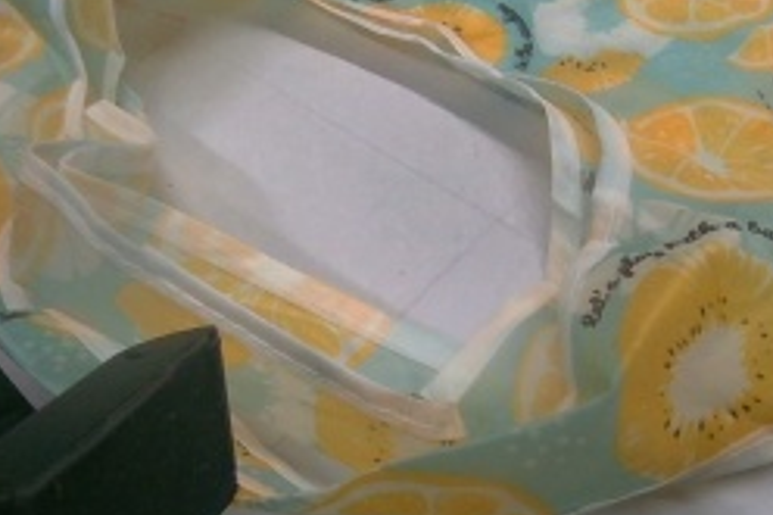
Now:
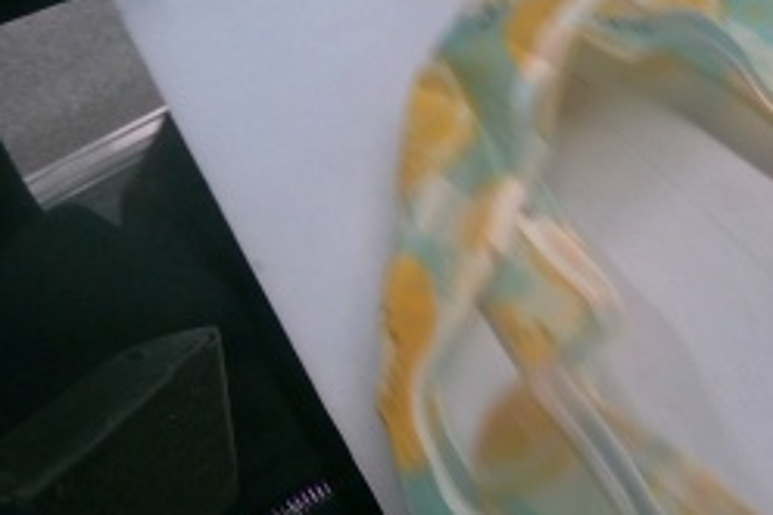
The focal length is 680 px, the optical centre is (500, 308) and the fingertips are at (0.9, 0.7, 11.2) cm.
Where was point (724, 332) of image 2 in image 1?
[287, 165]
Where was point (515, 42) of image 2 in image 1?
out of view
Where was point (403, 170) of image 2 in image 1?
out of view
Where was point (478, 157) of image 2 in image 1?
[44, 68]
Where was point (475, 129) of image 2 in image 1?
[39, 47]
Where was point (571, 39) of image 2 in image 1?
out of view
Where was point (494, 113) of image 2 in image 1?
[48, 29]
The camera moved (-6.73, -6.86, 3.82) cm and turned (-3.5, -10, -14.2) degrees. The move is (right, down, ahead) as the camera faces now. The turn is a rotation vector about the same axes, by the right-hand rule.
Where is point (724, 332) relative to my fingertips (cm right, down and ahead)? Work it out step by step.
In image 1: (287, 165)
Lens distortion: small
Corrected for the turn = (287, 165) rotated by (3.5, 10, 14.2) degrees = (454, 94)
Parallax in x = 454 − 724 = -270 px
Pixels from centre = 454 − 500 = -46 px
Depth = (focal length × move right − pixels from centre × move ahead) ÷ parallax = (680 × (-6.73) − (-46) × 3.82) ÷ (-270) = (-4576.4 − (-175.72)) ÷ (-270) = -4400.68 ÷ (-270) = 16.3 cm
Right of the camera = (x − centre x) × depth ÷ focal length = (724 − 500) × 16.3 ÷ 680 = 5.4 cm
Down from the camera = (y − centre y) × depth ÷ focal length = (332 − 308) × 16.3 ÷ 680 = 0.6 cm
Offset = (right, down, depth) − fingertips = (5.4, 0.6, 16.3) − (0.9, 0.7, 11.2) = (4.5, -0.1, 5.1) cm
Would closing now pinch that exact spot? no
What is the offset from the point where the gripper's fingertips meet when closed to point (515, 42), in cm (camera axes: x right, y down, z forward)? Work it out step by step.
In image 1: out of view, so can't triangulate
Depth ≈ 16.7 cm
Right of the camera = (x − centre x) × depth ÷ focal length = (515 − 500) × 16.7 ÷ 680 = 0.4 cm
Down from the camera = (y − centre y) × depth ÷ focal length = (42 − 308) × 16.7 ÷ 680 = -6.5 cm
Offset = (right, down, depth) − fingertips = (0.4, -6.5, 16.7) − (0.9, 0.7, 11.2) = (-0.5, -7.2, 5.5) cm
Would closing now pinch that exact spot? no
